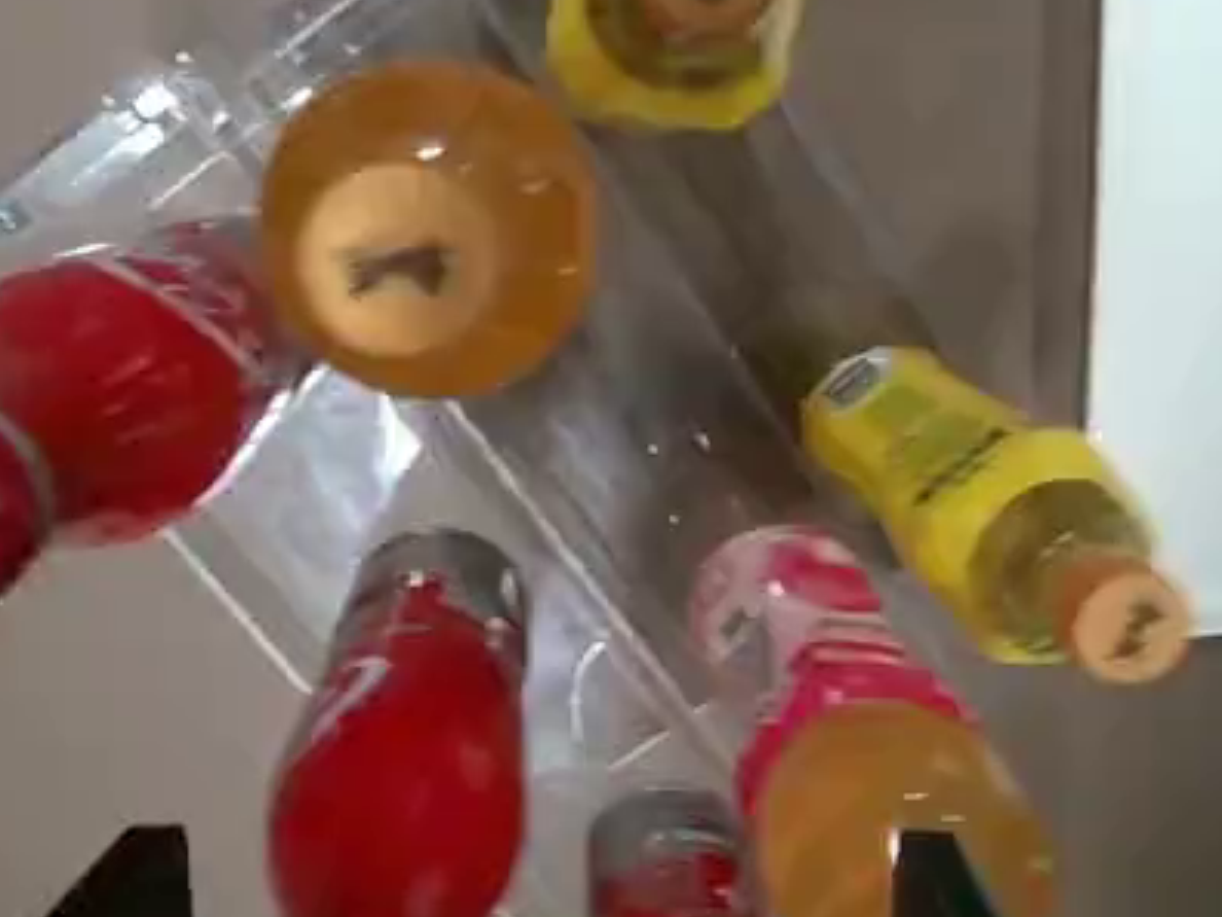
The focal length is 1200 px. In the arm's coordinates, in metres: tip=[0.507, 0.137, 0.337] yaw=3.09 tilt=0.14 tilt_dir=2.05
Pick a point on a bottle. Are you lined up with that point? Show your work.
Bottle: pixel (97, 384)
Going straight down, the gripper lands at: (548, 387)
Offset right in the image ≈ -0.067 m
Offset up in the image ≈ 0.055 m
Image right, in the arm's axes = (cos(yaw), sin(yaw)) = (cos(3.09), sin(3.09)) = (-0.999, 0.052)
Image up, in the arm's axes = (-sin(yaw), cos(yaw)) = (-0.052, -0.999)
Move = offset right * image right + offset up * image up = -0.067 * (-0.999, 0.052) + 0.055 * (-0.052, -0.999) = (0.064, -0.058) m
New position = tip + move = (0.507, 0.137) + (0.064, -0.058) = (0.571, 0.079) m
Length of the move = sqrt(0.064^2 + (-0.058)^2) = 0.086 m
Lined up (within 0.02 m)? 0.086 >= 0.02, so no
